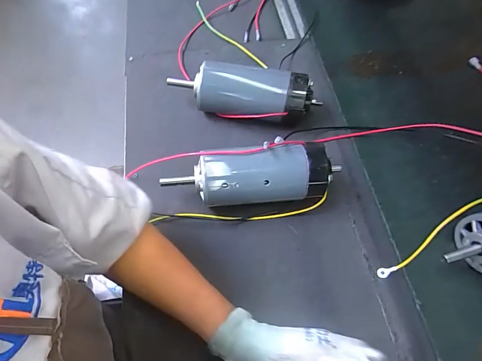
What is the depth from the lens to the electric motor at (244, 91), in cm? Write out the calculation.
Edges: (166, 83), (322, 103)
Actual size across the view ≈ 23.4 cm
Size in the image = √((322 - 166)² + (103 - 83)²) = 157 px
Focal length ≈ 330 px
Distance = focal length · actual size / size in the image = 330 · 23.4 / 157 = 49.2 cm
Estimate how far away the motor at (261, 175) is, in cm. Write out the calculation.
Edges: (160, 185), (334, 167)
Actual size across the view ≈ 22.6 cm
Size in the image = √((334 - 160)² + (185 - 167)²) = 175 px
Distance = focal length · actual size / size in the image = 330 · 22.6 / 175 = 42.6 cm
